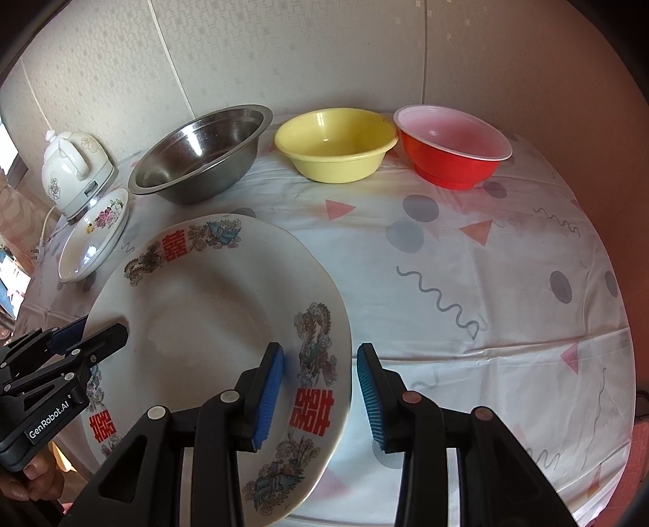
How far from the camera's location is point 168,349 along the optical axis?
0.15 m

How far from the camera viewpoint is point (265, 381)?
0.09 meters

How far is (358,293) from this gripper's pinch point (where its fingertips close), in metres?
0.05

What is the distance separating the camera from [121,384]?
0.13 metres

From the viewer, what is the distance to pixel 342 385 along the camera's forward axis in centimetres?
9.9

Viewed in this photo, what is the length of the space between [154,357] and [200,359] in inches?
1.64

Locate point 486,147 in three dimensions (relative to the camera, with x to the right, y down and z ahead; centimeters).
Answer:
(16.9, -13.8, 18.3)

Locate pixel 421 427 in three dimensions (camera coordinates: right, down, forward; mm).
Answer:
(30, 42, 60)

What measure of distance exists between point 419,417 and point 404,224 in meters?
0.15

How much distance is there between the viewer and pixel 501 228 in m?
0.17

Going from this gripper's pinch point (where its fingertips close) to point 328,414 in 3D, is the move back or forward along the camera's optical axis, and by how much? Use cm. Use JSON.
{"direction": "back", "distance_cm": 3.5}

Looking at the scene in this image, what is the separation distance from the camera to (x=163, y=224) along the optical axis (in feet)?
0.74

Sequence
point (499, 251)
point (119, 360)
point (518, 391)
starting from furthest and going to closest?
point (499, 251), point (119, 360), point (518, 391)

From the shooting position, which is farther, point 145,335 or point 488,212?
point 488,212

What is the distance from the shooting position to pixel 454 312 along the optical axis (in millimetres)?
145

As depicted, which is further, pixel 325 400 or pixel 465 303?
pixel 465 303

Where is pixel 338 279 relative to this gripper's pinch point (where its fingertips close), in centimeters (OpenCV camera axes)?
(1.2, -3.9, 3.8)

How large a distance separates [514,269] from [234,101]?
1.462 feet

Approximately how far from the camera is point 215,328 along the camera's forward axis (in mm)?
150

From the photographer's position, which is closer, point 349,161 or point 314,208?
point 349,161

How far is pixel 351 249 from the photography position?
17.7cm

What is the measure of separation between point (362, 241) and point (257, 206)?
100 millimetres

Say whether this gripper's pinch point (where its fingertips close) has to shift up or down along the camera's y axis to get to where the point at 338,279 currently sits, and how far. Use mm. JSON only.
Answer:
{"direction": "up", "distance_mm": 39}

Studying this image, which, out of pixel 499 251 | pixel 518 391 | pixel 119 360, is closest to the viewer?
pixel 518 391

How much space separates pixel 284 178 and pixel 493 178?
0.22 meters

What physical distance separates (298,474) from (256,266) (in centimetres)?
11.4

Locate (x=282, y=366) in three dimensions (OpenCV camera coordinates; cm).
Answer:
(-1.7, 3.8, 11.0)
